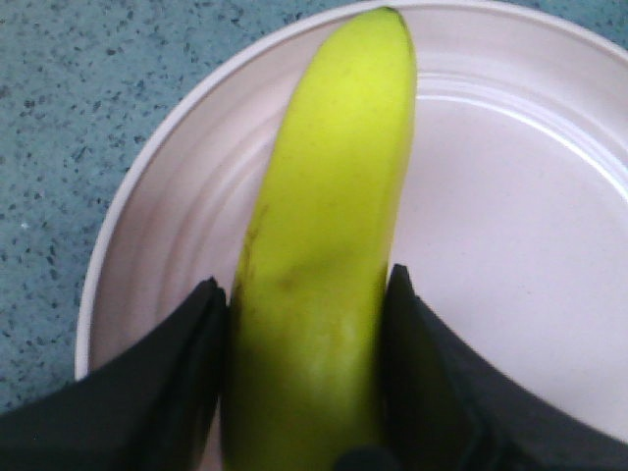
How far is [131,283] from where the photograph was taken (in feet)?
0.439

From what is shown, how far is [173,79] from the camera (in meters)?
0.168

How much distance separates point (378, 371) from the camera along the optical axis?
0.370 feet

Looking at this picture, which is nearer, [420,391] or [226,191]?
[420,391]

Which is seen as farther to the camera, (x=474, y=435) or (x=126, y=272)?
(x=126, y=272)

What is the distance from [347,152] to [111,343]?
7.9 centimetres

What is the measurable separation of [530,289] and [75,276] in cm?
14.1

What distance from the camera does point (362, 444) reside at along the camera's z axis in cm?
10.0

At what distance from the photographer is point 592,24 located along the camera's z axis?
0.597 feet

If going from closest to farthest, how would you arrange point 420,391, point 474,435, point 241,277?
point 474,435, point 420,391, point 241,277

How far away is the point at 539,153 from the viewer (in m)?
0.160

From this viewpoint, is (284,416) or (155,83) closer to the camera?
(284,416)

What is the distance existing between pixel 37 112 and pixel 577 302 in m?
0.185

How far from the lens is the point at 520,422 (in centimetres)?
6.9

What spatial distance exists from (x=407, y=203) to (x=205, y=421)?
0.295 feet

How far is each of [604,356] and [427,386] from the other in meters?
0.088

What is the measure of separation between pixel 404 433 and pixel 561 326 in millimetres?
78

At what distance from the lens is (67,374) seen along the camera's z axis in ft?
0.469

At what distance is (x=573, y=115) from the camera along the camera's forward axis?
6.21 inches

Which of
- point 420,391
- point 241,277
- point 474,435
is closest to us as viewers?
point 474,435

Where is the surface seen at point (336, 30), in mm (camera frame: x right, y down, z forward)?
(6, -55, 145)

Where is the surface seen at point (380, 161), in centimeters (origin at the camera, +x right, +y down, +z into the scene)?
(1.6, -1.3, 12.1)

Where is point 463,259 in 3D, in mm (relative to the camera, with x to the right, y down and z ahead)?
(47, 14, 153)
